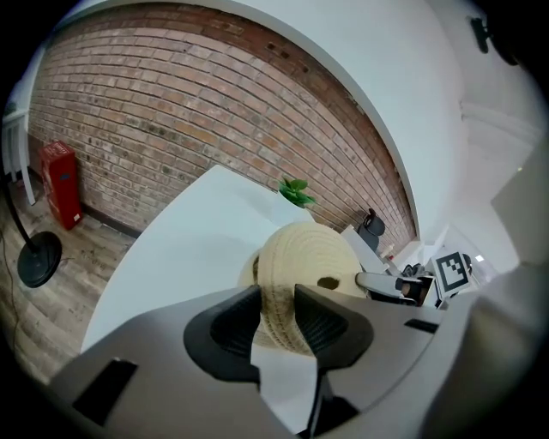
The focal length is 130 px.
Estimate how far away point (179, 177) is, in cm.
57.3
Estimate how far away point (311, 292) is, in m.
0.094
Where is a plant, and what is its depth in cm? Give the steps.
Position in the image: (290, 189)
Endpoints: (290, 181), (302, 207)
Apparent size = sqrt((302 - 290)^2 + (207 - 181)^2) = 29 px
Real size: about 9.2 cm
Distance from the camera = focal length * real size / apparent size = 130 * 9.2 / 29 = 41.2 cm
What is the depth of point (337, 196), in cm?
85.1
